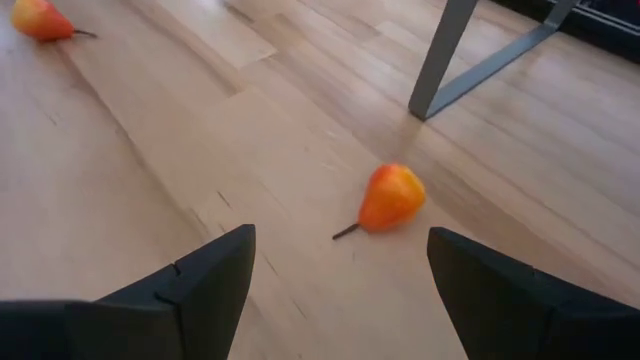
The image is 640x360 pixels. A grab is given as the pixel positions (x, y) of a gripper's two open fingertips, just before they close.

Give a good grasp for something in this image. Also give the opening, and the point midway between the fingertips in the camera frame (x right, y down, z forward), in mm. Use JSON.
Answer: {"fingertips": [[343, 190], [435, 231]], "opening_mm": 52, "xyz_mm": [37, 15, 172]}

